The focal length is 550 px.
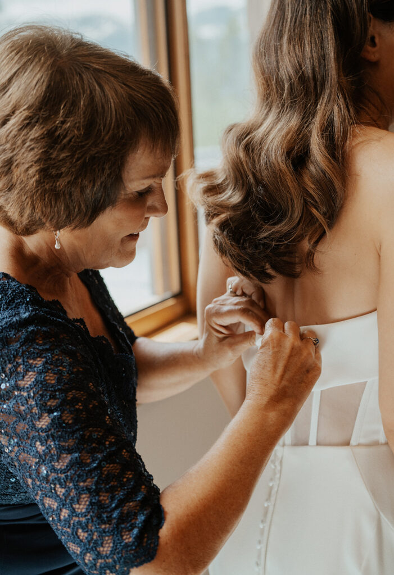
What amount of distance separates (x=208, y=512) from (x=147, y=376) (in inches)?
24.8

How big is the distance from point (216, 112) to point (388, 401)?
64.2 inches

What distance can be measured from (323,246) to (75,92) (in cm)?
51

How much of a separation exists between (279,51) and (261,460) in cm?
72

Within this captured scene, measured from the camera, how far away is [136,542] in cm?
74

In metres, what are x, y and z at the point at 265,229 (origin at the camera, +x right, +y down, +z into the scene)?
(0.13, -0.11, 1.08)

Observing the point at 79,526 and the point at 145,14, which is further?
the point at 145,14

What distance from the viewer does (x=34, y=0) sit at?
5.07ft

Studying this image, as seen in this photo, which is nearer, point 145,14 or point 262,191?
point 262,191

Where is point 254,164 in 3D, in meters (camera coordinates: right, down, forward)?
(0.11, -0.24, 1.08)

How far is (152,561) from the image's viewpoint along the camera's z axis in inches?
29.4

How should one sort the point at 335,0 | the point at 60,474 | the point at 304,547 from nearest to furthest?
the point at 60,474 < the point at 335,0 < the point at 304,547

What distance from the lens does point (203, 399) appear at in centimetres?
194

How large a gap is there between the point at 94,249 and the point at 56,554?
0.58 m

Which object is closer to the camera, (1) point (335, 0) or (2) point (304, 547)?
(1) point (335, 0)

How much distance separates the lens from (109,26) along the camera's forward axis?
1.78 m

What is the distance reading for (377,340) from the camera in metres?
1.06

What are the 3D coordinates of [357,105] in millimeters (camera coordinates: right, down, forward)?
(292, -332, 1010)

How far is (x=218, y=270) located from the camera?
1306mm

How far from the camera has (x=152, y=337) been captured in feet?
6.77

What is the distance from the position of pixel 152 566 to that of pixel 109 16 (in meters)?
1.62

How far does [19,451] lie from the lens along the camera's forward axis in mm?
768

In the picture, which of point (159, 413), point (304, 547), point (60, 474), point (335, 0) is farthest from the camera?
point (159, 413)
